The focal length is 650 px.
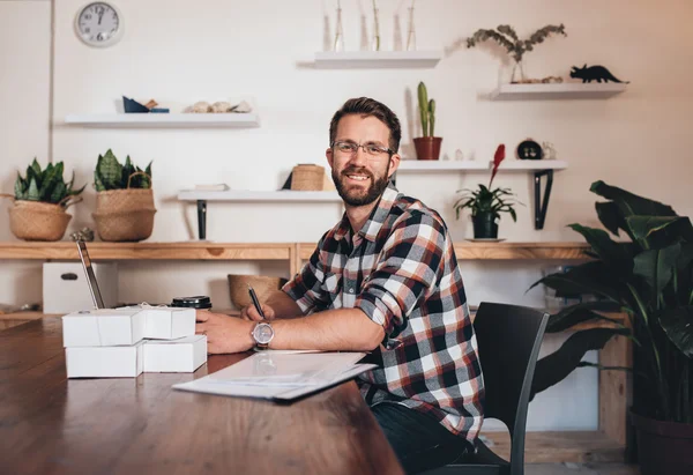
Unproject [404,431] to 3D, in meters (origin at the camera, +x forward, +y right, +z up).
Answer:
(1.43, 0.13, -0.42)

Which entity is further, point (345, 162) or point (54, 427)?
point (345, 162)

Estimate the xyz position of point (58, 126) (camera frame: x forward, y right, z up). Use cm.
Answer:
(328, -144, 56)

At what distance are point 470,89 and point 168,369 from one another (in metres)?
2.49

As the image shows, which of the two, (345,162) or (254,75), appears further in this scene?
(254,75)

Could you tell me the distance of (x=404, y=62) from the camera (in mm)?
3176

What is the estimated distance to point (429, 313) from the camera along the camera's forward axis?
158 cm

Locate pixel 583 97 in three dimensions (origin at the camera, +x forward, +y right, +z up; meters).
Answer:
(3.24, 1.17, 0.69)

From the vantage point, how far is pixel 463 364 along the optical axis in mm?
1561

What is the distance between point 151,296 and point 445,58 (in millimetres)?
1888

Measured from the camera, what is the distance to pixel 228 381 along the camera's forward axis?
3.46 ft

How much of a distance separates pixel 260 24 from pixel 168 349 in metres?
2.44

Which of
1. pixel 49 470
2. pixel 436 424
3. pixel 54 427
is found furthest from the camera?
pixel 436 424

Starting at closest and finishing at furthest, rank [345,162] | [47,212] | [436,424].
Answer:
[436,424] → [345,162] → [47,212]

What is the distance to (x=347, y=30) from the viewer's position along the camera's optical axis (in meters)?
3.26

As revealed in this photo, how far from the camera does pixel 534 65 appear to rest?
3.26 meters

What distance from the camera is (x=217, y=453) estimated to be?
732 mm

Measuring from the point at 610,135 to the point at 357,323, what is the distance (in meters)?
2.40

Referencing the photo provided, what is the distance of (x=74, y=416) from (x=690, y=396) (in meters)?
2.37

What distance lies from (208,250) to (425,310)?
1.54 metres

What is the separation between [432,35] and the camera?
326 centimetres

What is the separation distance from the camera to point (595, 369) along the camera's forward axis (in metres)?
3.28
